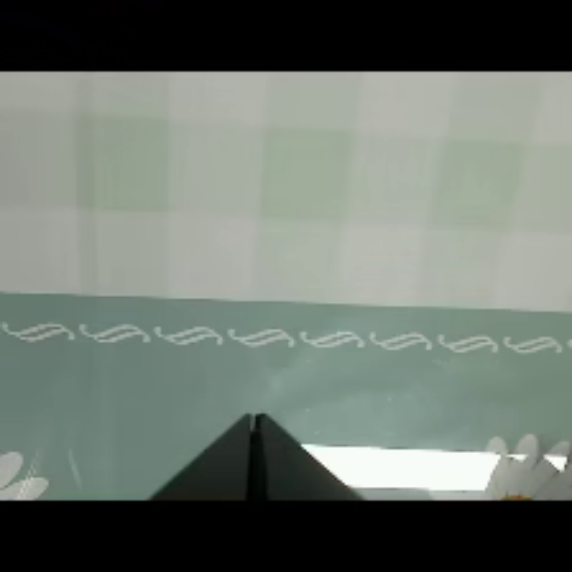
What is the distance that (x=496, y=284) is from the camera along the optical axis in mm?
310

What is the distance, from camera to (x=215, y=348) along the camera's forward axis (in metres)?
0.31

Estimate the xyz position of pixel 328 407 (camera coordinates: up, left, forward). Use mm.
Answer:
(-50, -45, 329)

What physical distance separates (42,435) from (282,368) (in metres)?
0.14

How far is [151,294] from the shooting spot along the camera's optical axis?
0.966ft

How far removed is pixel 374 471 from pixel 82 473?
16.9 cm

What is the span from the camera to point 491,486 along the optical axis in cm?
36.1

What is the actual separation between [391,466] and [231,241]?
0.17m

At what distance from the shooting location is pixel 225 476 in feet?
0.47

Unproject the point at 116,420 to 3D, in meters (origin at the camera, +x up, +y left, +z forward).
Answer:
(-0.056, 0.072, 0.318)

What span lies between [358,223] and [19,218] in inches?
6.43

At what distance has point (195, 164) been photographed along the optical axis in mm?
274

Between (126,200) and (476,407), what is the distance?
0.23 m

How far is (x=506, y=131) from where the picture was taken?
0.28 metres

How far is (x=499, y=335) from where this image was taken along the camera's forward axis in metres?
0.32

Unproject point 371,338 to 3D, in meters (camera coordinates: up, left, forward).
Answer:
(-0.011, -0.066, 0.316)

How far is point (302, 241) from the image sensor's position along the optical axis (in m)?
0.29

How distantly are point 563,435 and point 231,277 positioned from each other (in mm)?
224
